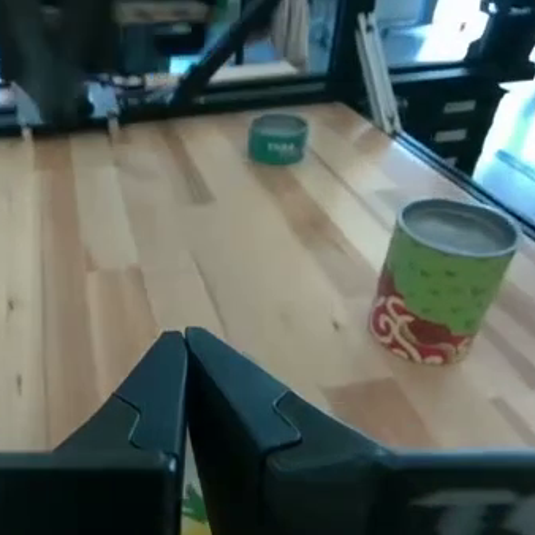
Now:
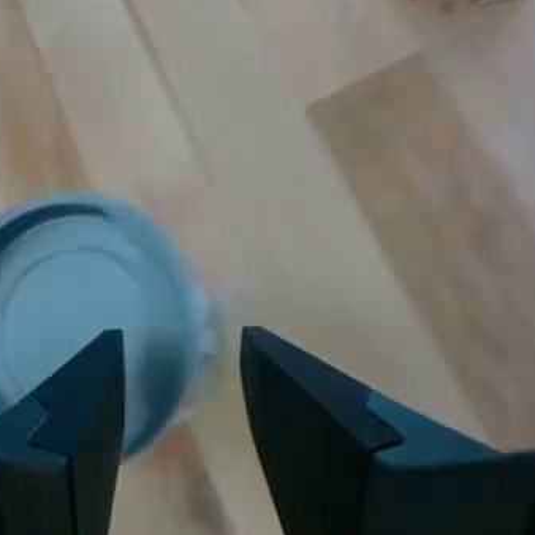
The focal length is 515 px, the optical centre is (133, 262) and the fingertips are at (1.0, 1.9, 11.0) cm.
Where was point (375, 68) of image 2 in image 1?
[366, 379]
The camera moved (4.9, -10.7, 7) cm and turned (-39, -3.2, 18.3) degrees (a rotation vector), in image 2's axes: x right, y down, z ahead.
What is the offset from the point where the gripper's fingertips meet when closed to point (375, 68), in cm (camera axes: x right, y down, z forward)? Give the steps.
In image 1: (366, 379)
Lens distortion: small
With the camera's turn undone = (366, 379) rotated by (39, 3.2, -18.3) degrees = (405, -93)
Disparity in y = -93 - 68 = -161 px
Pixels from centre = -93 - 262 = -355 px
Depth = (focal length × move down - pixels from centre × move ahead) / disparity = (515 × (-10.7) - (-355) × 7) / (-161) = (-5510.5 - (-2485)) / (-161) = -3025.5 / (-161) = 18.8 cm
Right of the camera ≈ 9.0 cm
Down from the camera ≈ -7.1 cm
Offset = (right, down, depth) - fingertips = (9.0, -7.1, 18.8) - (1.0, 1.9, 11.0) = (8.0, -9.0, 7.8) cm
Between the fingers? no
